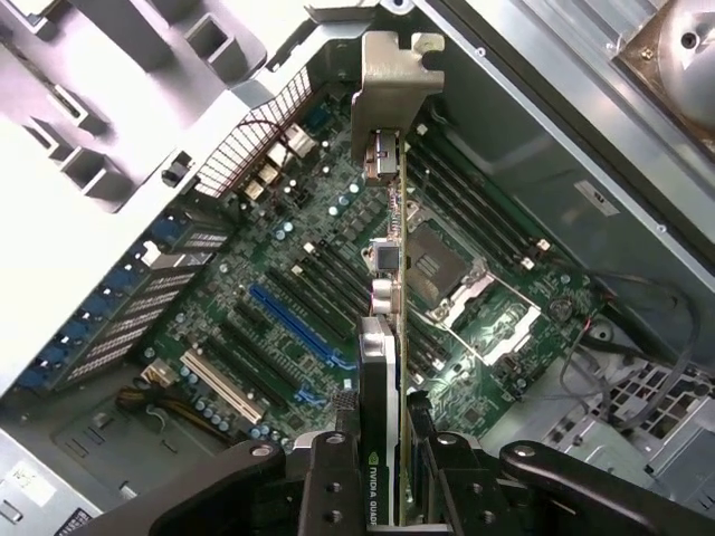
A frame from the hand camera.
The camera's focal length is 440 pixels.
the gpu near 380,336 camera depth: 0.14 meters
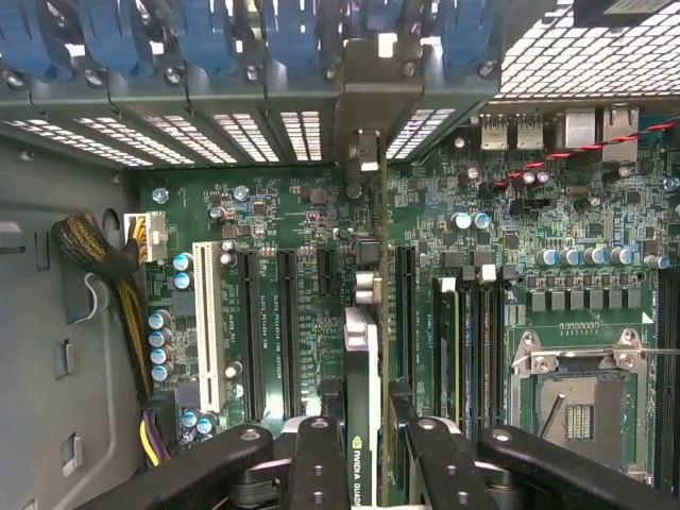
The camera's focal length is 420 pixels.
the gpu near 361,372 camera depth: 0.13 meters
